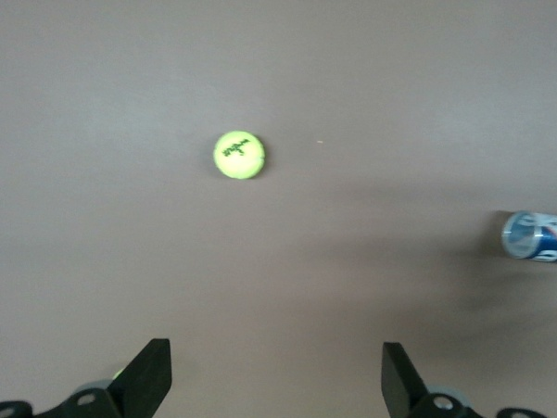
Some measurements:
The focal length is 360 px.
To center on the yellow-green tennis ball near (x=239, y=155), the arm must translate left.
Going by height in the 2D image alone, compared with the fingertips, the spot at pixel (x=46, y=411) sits lower.
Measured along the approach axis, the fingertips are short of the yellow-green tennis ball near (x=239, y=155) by 34 centimeters.
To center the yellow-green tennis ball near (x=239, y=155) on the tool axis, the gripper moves 7 centimeters left and 13 centimeters up.
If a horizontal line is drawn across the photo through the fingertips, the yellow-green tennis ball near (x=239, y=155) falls above it.
